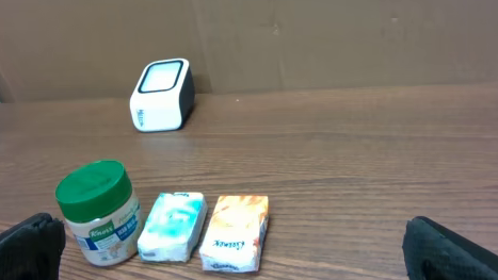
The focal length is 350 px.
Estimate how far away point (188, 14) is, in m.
0.651
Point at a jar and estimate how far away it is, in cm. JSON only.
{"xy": [97, 199], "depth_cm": 30.6}
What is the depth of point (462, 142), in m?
0.416
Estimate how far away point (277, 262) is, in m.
0.309
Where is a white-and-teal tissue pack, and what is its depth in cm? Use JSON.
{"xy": [169, 240], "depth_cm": 32.3}
